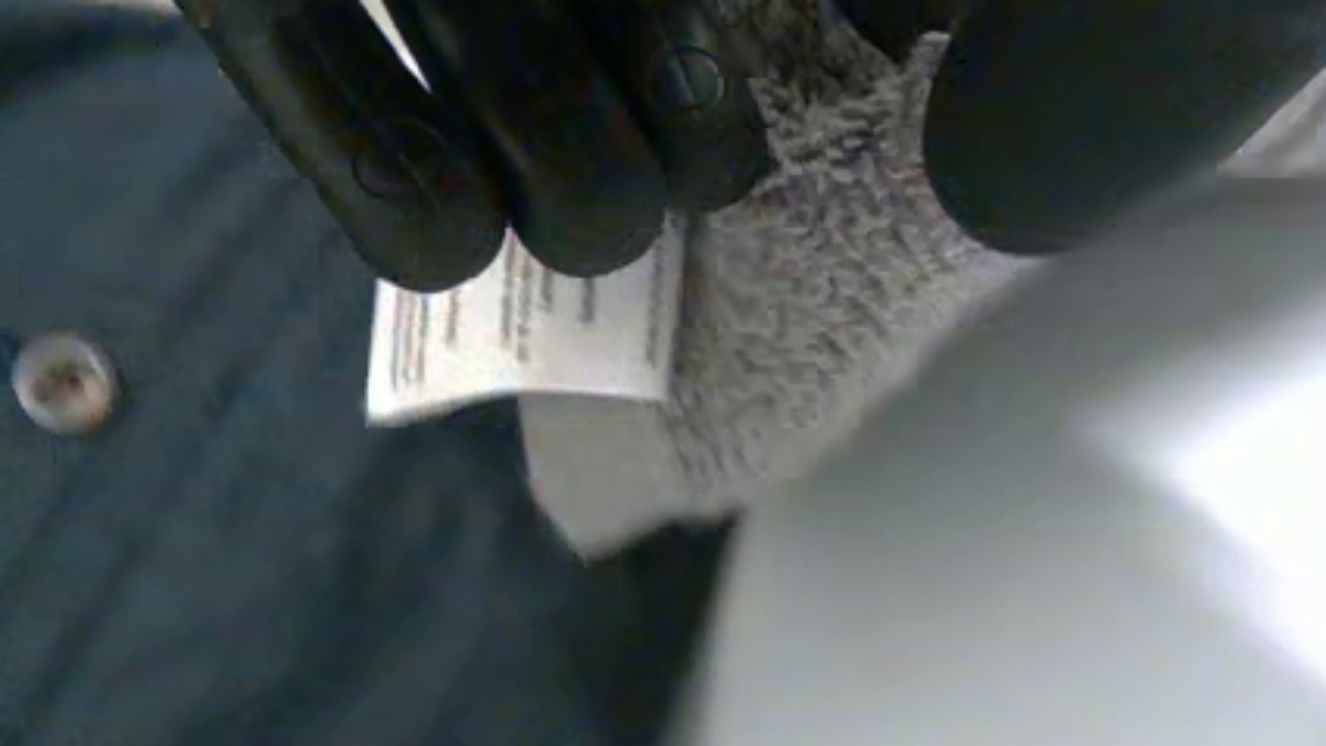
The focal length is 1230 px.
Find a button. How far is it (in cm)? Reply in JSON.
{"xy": [67, 382], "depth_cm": 20.2}
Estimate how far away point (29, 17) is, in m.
0.22
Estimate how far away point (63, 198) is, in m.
0.21
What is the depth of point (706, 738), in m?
0.18
